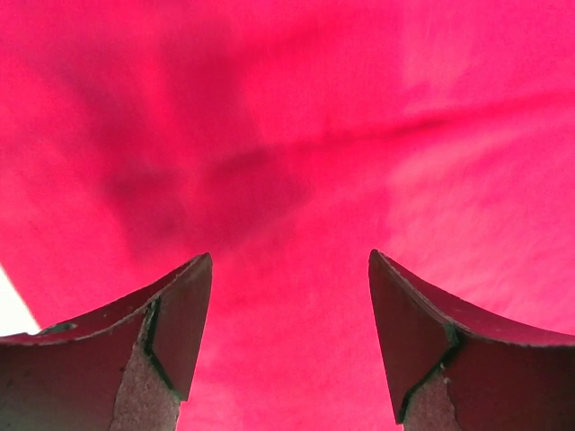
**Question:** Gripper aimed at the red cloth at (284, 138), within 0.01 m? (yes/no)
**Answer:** No.

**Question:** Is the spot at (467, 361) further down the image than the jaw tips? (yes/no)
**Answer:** Yes.

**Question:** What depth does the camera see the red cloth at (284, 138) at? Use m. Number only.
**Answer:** 0.156

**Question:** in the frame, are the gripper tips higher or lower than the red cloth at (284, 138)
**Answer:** Lower.

